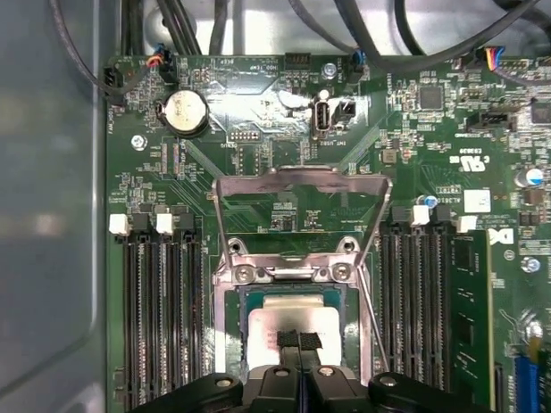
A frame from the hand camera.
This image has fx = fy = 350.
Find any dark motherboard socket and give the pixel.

(236, 326)

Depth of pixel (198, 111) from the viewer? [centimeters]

17.1 centimetres

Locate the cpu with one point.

(283, 313)

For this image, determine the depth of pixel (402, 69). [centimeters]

17.0 centimetres

